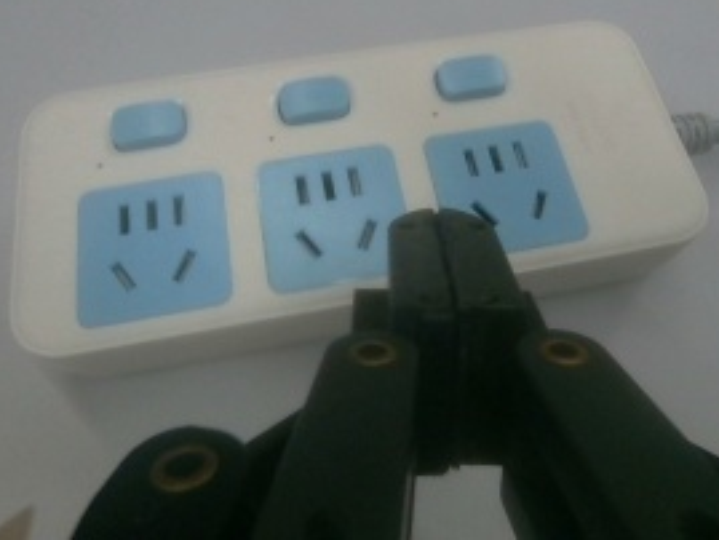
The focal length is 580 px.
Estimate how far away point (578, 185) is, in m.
0.146
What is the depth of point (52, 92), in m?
0.188
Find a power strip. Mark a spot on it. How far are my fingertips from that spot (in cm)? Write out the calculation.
Where the fingertips would meet: at (429, 252), depth ≈ 11.2 cm
Power strip: at (217, 185), depth ≈ 14.2 cm
Ahead = object depth - fingertip depth = 14.2 - 11.2 = 3.0 cm
Right of the fingertips ≈ -4.9 cm
Down from the fingertips ≈ -1.5 cm
Straight-line distance = sqrt(ahead^2 + right^2 + down^2) = sqrt(3.0^2 + (-4.9)^2 + (-1.5)^2) = 5.9 cm
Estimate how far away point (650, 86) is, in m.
0.161
